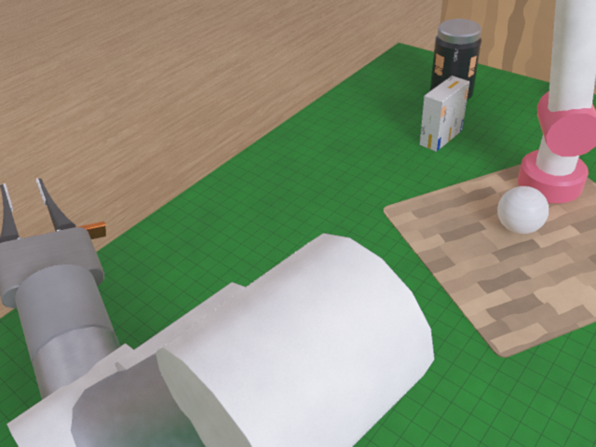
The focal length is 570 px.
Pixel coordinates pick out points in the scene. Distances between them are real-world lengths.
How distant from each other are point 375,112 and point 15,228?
1.906 feet

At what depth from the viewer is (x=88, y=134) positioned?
2105 millimetres

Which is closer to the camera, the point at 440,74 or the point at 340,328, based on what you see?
the point at 340,328

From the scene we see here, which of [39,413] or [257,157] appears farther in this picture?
[257,157]

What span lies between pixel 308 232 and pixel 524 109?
43.4 cm

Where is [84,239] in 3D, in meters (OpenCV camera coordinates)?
(-0.200, 0.015, 0.529)

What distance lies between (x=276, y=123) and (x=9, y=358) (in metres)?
1.584

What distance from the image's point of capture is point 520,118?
0.877 metres

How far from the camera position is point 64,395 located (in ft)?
1.301

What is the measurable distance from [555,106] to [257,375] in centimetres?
57.8

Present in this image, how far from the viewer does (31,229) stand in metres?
1.720

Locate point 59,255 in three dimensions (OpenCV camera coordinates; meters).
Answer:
(-0.215, 0.029, 0.509)

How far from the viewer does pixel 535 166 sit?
28.57 inches

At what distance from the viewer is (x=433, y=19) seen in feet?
8.787

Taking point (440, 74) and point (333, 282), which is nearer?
point (333, 282)

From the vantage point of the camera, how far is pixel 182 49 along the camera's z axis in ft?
8.528

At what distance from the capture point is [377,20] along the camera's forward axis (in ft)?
8.866
